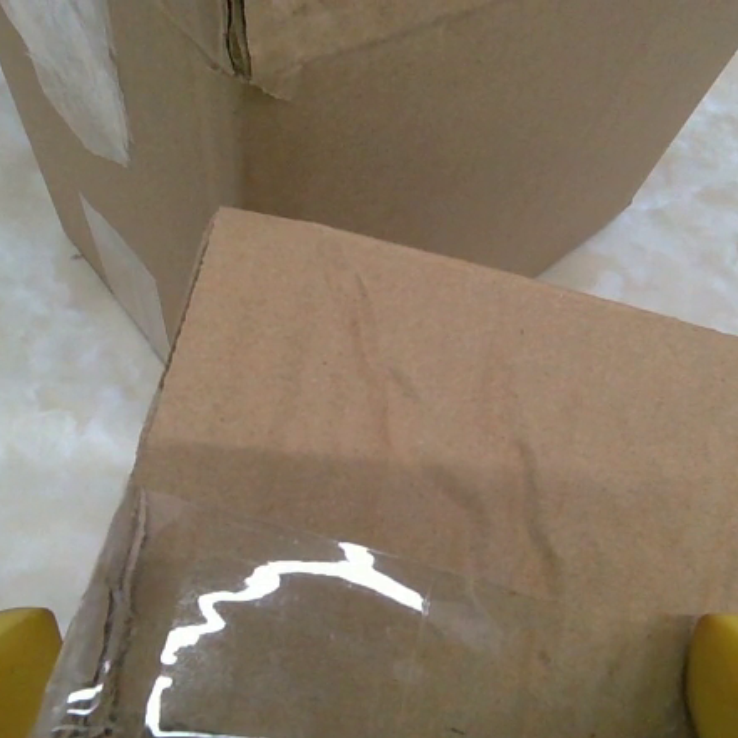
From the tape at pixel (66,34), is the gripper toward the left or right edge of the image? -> right
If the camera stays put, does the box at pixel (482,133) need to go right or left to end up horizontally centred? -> left
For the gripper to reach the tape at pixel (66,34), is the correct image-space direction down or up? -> up
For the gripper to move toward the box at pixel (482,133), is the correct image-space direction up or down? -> up
